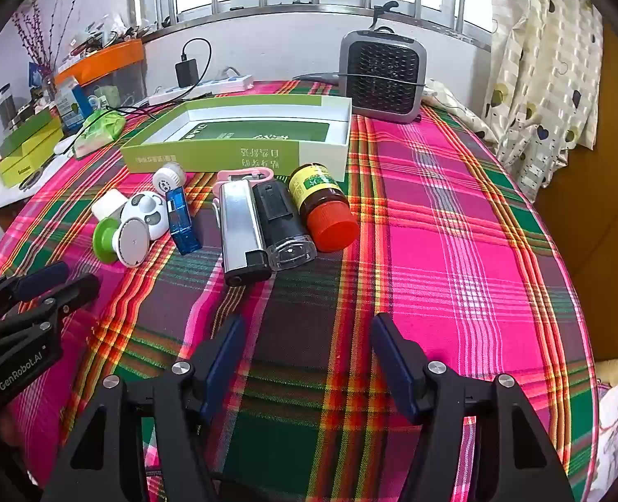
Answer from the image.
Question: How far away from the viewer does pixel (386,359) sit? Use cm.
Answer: 9.1 centimeters.

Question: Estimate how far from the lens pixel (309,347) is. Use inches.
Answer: 4.6 inches.

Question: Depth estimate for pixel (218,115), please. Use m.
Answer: 0.308 meters.

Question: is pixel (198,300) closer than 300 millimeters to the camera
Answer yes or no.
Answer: Yes.

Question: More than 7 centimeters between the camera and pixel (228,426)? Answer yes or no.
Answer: Yes.

